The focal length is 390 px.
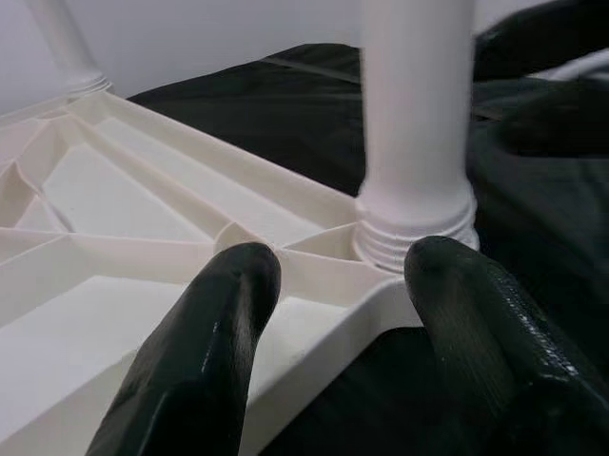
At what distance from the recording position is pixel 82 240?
0.197 meters

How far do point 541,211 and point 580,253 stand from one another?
0.037 m

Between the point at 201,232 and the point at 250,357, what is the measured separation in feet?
0.522

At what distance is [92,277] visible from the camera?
20.6 cm

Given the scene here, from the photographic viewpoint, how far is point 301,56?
0.548 metres

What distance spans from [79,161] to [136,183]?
0.081m

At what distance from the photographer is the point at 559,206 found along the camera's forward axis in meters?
0.217

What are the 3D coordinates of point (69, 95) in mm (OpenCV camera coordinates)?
(-254, -139, 417)

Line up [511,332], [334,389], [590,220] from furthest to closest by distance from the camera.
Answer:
[590,220] → [334,389] → [511,332]

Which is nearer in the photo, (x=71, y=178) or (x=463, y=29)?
(x=463, y=29)

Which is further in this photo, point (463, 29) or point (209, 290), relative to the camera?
point (463, 29)

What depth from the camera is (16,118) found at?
374mm

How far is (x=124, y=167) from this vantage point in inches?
11.85

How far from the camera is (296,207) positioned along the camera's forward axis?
0.224 meters

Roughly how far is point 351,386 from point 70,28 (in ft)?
1.490

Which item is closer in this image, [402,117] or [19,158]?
[402,117]

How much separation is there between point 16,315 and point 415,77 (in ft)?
0.683

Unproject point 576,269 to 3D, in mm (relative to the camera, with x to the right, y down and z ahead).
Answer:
(125, 21, 179)

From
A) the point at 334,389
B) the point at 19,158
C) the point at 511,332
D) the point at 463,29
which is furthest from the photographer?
the point at 19,158

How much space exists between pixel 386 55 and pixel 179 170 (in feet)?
0.680

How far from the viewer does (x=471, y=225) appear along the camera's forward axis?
0.482 feet

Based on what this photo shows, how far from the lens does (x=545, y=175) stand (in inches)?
9.52

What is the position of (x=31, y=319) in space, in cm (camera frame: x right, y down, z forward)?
(-13.3, 4.7, 18.9)
